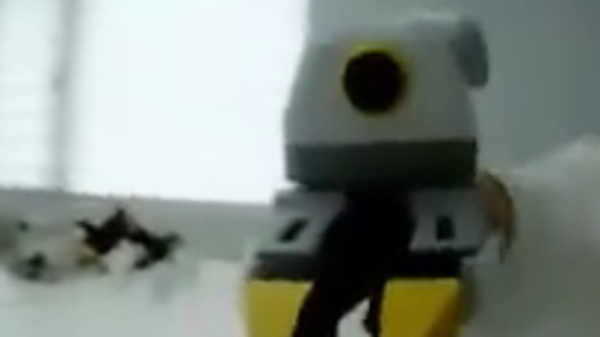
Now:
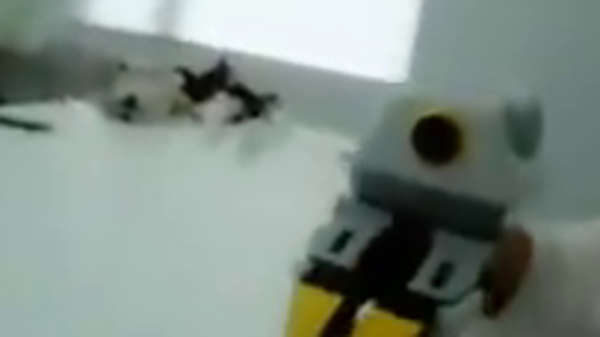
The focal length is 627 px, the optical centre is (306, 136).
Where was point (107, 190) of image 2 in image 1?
out of view
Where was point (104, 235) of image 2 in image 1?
out of view
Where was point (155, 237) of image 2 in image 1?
out of view
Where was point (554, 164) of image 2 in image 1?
hidden
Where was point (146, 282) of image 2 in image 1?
out of view
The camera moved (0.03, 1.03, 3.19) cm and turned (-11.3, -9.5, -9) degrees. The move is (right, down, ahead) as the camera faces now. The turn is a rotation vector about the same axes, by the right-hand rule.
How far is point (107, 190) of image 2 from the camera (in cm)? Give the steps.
Match in image 1: out of view, so can't triangulate
Depth by eye ≈ 102.0 cm
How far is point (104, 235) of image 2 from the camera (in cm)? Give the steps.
Match in image 1: out of view, so can't triangulate
Depth by eye ≈ 82.5 cm
